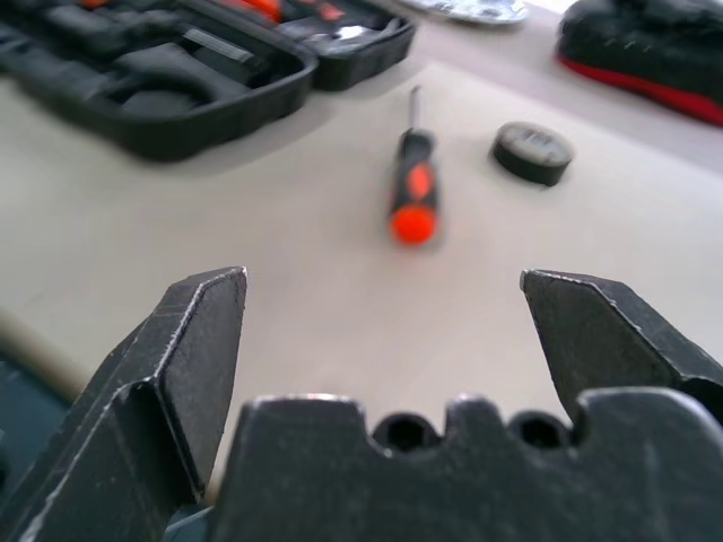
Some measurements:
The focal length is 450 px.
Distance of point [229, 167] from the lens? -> ~23.0 cm
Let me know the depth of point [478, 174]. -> ~26.9 cm
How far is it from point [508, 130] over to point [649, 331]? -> ~24.4 cm
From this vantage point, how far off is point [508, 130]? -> ~28.3 cm
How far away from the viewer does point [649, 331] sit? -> ~6.5 cm
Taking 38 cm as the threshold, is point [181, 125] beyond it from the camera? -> nope
